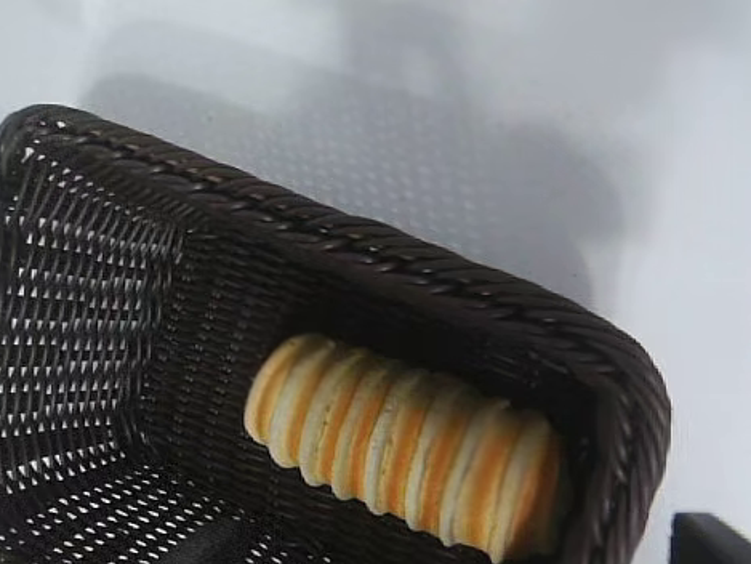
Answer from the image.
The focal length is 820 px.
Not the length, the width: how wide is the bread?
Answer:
59 mm
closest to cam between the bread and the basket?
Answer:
the bread
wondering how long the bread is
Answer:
131 mm
